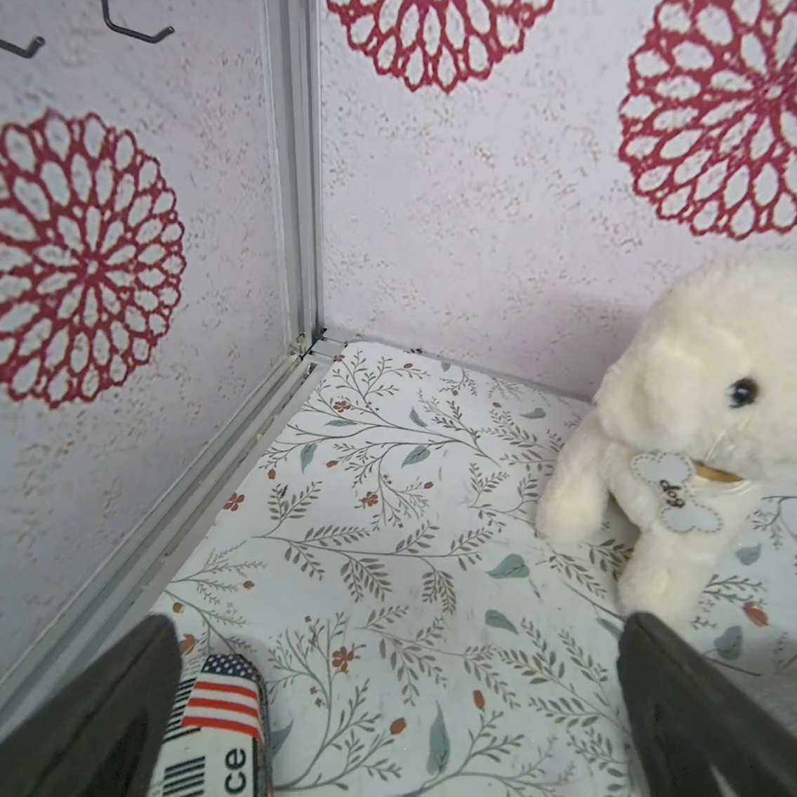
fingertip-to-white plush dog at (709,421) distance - 196 millimeters
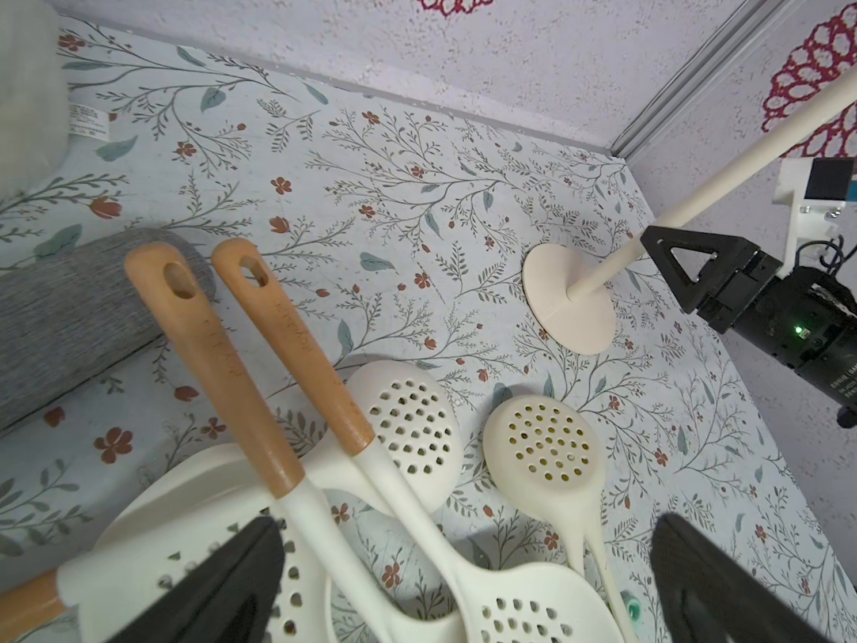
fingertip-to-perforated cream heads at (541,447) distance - 214 millimeters
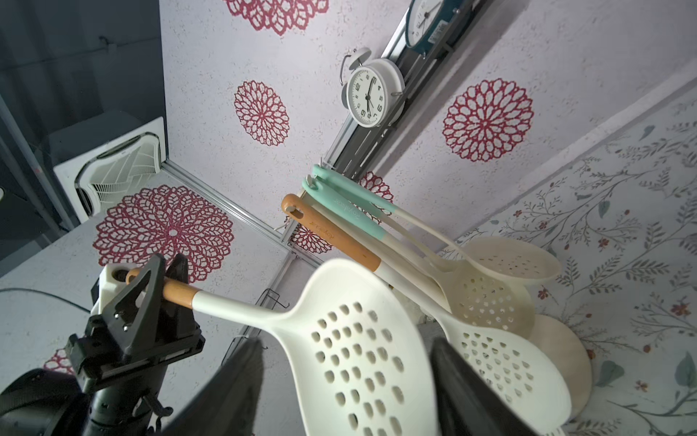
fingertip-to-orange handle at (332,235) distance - 174 millimeters
